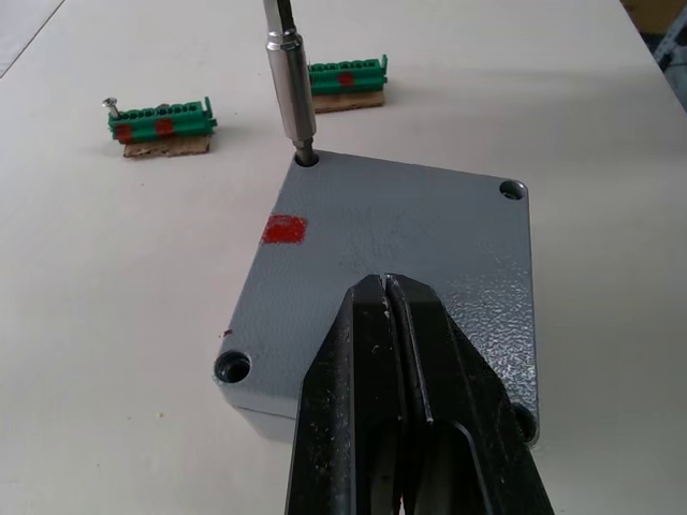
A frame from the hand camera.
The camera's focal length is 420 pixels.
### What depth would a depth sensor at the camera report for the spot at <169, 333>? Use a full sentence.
In this image, the depth of the spot at <169, 333> is roughly 16.2 cm.

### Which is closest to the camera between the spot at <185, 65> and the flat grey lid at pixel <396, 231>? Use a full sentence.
Looking at the spot at <185, 65> and the flat grey lid at pixel <396, 231>, the camera sits closer to the flat grey lid at pixel <396, 231>.

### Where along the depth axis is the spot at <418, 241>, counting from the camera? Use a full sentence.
The range from the camera to the spot at <418, 241> is 11.8 cm.

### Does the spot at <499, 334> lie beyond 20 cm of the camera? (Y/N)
N

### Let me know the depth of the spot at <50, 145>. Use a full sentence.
In camera coordinates, the spot at <50, 145> has a depth of 21.6 cm.

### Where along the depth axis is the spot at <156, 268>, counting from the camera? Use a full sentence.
The camera is separated from the spot at <156, 268> by 17.8 cm.

